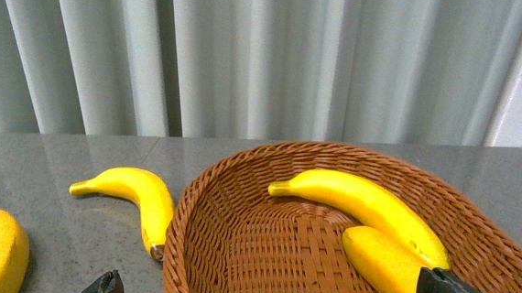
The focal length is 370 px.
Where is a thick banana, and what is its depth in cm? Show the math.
Location: (360, 197)
Edge pixels: (294, 176), (439, 239)
Apparent size = √((439 - 294)² + (239 - 176)²) = 158 px
True size ≈ 15.7 cm
Distance = focal length × true size / apparent size = 370 × 15.7 / 158 = 36.8 cm
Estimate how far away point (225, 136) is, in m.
0.682
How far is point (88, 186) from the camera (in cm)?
44.1
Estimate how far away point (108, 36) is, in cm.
59.9
